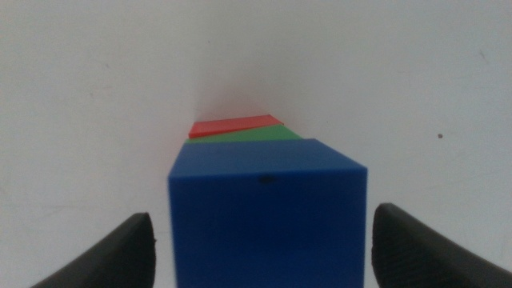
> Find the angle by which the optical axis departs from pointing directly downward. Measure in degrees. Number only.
12
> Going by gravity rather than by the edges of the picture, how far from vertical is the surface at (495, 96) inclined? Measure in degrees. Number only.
90
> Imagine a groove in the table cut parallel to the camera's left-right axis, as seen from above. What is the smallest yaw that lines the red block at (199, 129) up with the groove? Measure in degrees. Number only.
7
